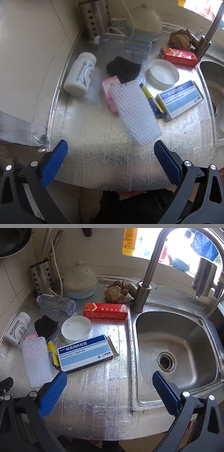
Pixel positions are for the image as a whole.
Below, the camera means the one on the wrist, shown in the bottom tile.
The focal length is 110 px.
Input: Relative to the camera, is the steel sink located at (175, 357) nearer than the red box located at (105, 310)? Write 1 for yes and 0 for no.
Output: 0
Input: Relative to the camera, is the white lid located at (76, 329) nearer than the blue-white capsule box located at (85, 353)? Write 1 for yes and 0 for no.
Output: 0
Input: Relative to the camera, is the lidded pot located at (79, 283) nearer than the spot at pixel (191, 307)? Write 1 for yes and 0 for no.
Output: 1
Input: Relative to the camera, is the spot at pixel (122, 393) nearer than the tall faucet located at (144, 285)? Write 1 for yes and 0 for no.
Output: 1
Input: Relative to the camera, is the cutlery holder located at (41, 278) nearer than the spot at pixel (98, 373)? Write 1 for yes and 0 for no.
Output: 0
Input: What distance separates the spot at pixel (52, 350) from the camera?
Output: approx. 236 millimetres
